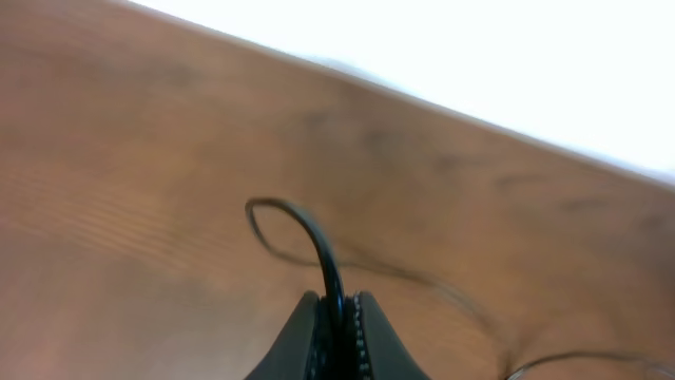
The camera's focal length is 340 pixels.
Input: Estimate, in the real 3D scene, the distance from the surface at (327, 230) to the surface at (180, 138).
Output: Around 22.9 cm.
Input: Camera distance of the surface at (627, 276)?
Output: Around 47.8 cm.
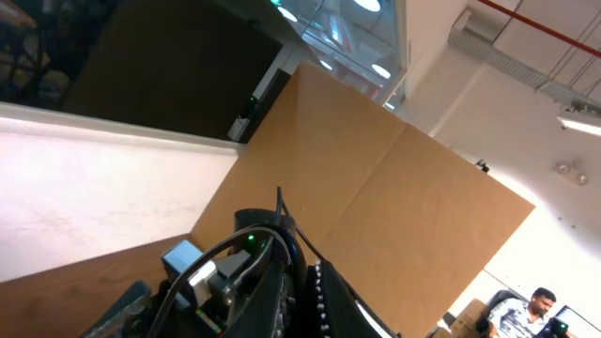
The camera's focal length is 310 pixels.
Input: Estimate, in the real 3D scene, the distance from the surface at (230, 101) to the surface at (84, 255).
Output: Around 57.2 cm.
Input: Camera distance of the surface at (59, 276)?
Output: Around 70.3 cm.
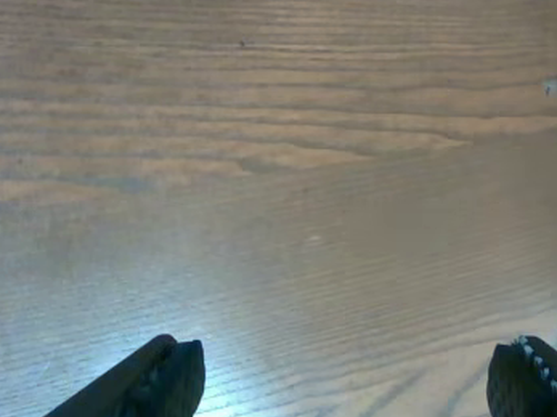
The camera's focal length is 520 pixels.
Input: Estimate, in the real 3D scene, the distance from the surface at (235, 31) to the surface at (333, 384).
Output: Around 27.0 cm.
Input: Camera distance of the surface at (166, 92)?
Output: Around 35.7 cm.
